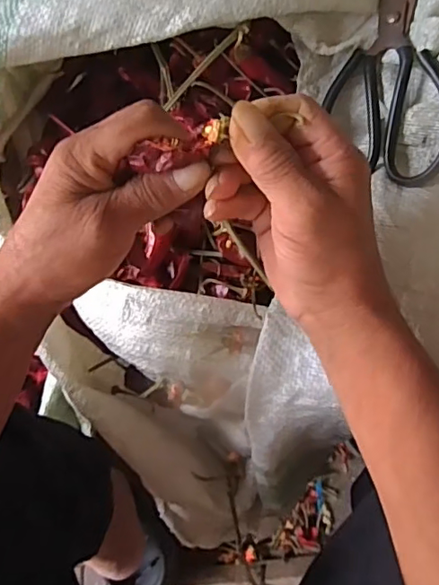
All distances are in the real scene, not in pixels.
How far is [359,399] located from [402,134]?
194mm

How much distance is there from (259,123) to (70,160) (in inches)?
3.76

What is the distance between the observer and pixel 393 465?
0.925 feet

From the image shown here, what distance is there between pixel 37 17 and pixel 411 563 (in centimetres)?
37.9

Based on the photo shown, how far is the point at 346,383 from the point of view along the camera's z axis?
0.938 feet

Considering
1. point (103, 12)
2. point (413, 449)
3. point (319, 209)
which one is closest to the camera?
point (319, 209)

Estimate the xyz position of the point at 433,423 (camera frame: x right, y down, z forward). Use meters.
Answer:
(0.107, 0.063, 0.268)

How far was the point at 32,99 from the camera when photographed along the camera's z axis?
0.441 meters

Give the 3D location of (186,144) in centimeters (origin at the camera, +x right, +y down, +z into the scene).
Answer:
(-1.7, -7.7, 26.8)

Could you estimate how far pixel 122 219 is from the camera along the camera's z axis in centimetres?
27.0

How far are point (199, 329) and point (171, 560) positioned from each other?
461mm

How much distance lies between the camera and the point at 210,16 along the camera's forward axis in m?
0.314

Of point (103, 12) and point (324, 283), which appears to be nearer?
point (324, 283)

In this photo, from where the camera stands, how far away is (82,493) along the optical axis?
584mm

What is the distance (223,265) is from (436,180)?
0.560 feet

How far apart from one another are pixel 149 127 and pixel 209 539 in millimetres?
438

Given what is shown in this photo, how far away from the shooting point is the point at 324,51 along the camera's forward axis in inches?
14.34

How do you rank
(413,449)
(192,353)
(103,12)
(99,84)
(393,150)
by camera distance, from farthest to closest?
(99,84), (192,353), (393,150), (103,12), (413,449)

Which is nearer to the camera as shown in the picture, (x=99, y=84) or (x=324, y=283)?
(x=324, y=283)

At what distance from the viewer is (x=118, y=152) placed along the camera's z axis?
26.6 centimetres

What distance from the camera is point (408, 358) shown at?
268 mm

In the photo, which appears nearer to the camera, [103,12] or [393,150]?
[103,12]

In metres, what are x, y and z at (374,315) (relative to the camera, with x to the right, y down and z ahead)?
(0.078, 0.010, 0.264)
